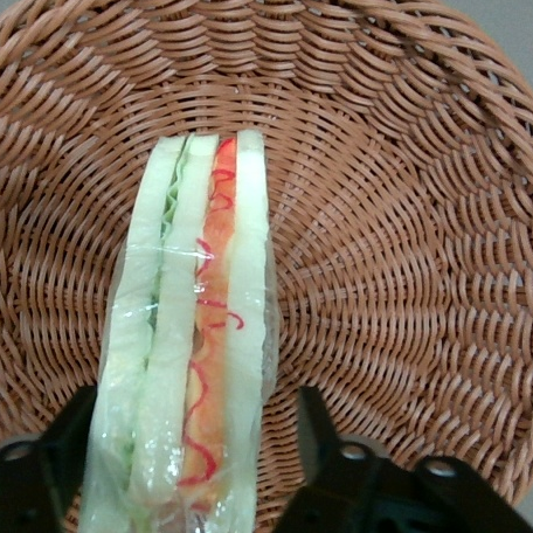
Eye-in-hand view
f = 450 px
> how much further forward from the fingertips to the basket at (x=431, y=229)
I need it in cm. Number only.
6.3
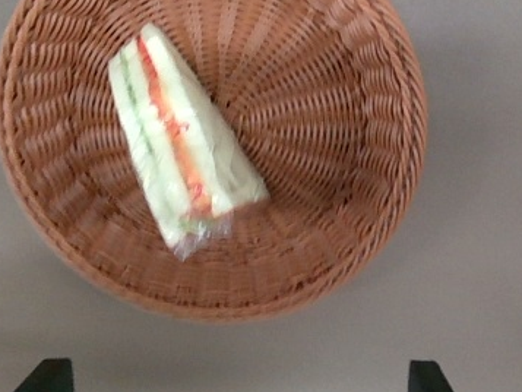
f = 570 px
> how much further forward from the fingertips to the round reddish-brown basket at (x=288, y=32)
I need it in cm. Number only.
25.7
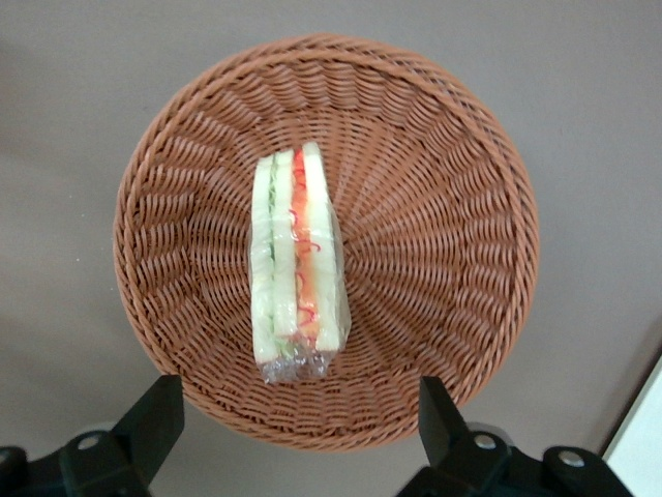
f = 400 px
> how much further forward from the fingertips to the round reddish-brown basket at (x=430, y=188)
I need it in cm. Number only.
15.4
